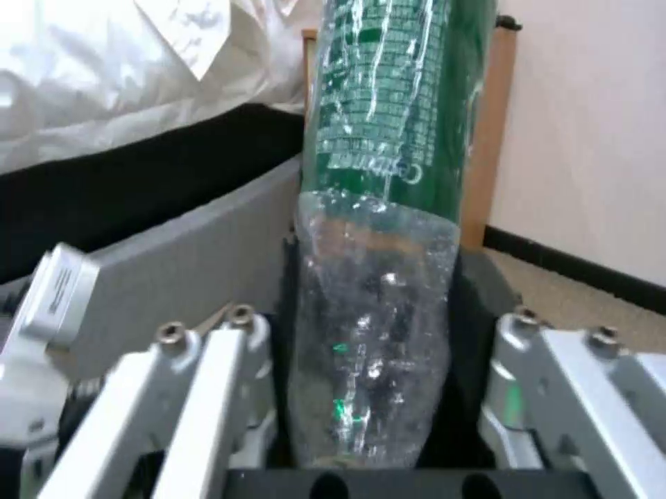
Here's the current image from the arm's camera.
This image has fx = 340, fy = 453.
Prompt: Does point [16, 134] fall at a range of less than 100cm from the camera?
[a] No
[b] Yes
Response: b

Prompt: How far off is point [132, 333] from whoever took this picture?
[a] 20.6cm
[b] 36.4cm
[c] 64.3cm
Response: c

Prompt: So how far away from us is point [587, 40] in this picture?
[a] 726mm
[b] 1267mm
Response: a

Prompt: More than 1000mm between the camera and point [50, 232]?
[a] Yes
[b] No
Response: b

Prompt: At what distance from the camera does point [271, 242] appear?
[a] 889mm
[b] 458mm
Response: a

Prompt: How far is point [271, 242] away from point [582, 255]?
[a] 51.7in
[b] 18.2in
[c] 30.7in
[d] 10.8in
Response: c

